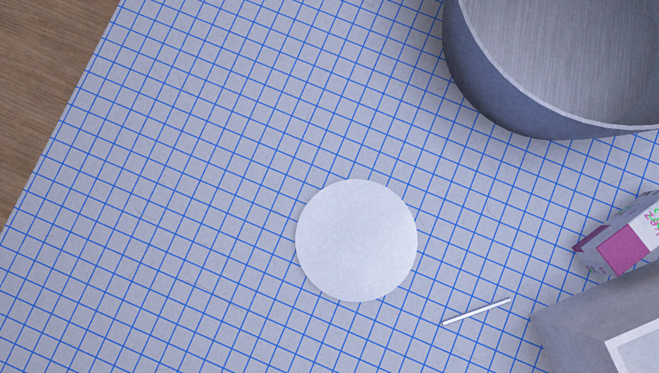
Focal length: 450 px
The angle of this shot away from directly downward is 7°.
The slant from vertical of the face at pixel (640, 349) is 90°.
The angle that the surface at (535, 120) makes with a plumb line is 9°.
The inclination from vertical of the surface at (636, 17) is 90°.
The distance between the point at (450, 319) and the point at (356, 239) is 94 mm.
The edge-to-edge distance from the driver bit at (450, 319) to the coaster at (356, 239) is 42 mm.
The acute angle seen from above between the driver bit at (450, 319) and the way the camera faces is 74°.
